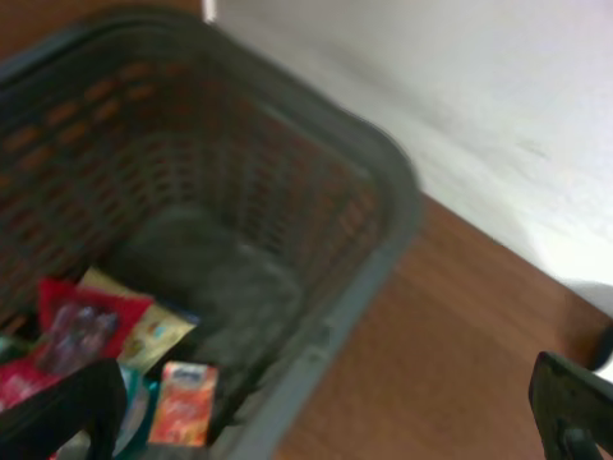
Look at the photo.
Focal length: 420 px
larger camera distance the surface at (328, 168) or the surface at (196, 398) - The surface at (196, 398)
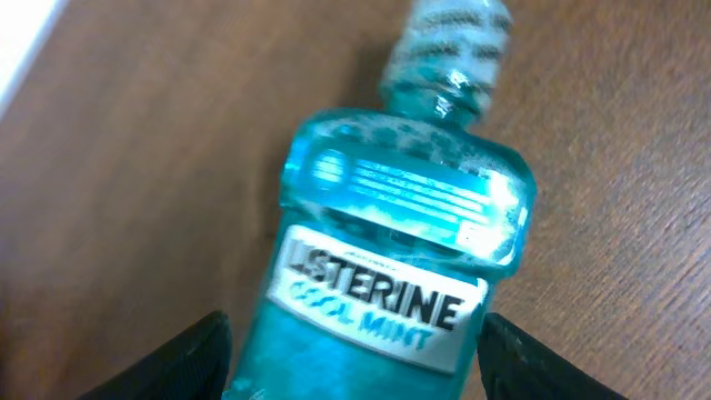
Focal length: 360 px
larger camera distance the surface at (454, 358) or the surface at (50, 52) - The surface at (50, 52)
